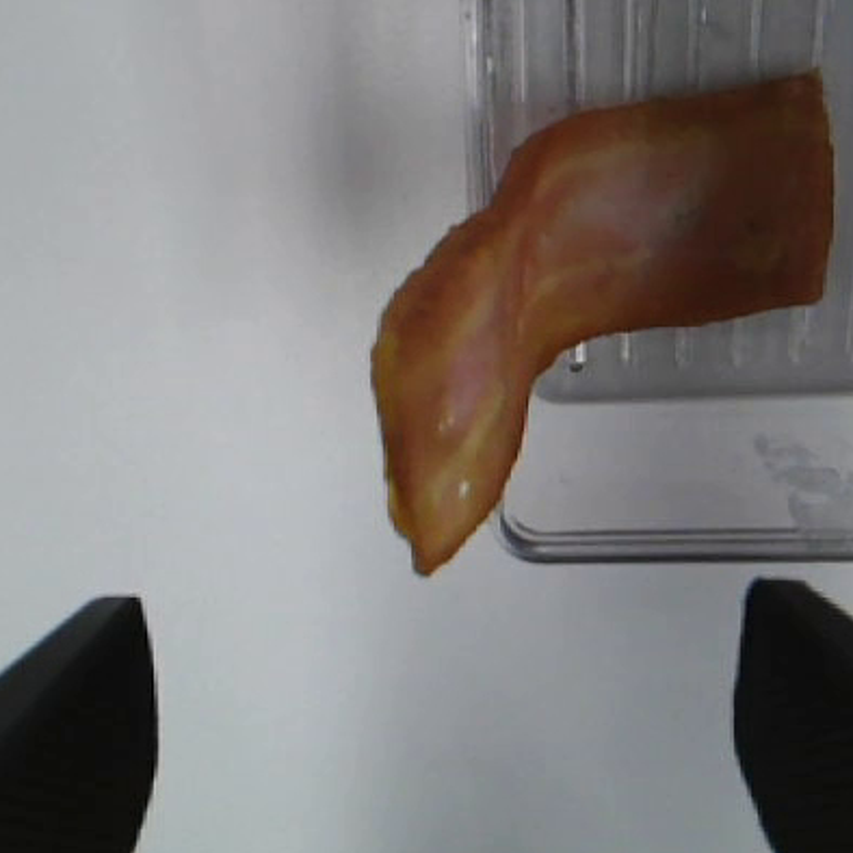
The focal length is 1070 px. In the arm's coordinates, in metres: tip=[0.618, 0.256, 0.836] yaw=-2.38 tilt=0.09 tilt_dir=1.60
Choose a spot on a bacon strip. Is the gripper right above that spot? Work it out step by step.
Bacon strip: at (665, 213)
Spot straight below the gripper: (446, 532)
Offset right in the picture: about 0.038 m
Offset up in the picture: about 0.026 m
Picture right, in the arm's axes = (cos(yaw), sin(yaw)) = (cos(-2.38), sin(-2.38)) = (-0.724, -0.690)
Picture up, in the arm's axes = (-sin(yaw), cos(yaw)) = (0.690, -0.724)
Move = offset right * picture right + offset up * picture up = 0.038 * (-0.724, -0.690) + 0.026 * (0.690, -0.724) = (-0.010, -0.045) m
Goal = tip + move = (0.618, 0.256) + (-0.010, -0.045) = (0.608, 0.211) m
Distance to move = sqrt((-0.010)^2 + (-0.045)^2) = 0.046 m
Lined up (within 0.02 m)? 0.046 >= 0.02, so no
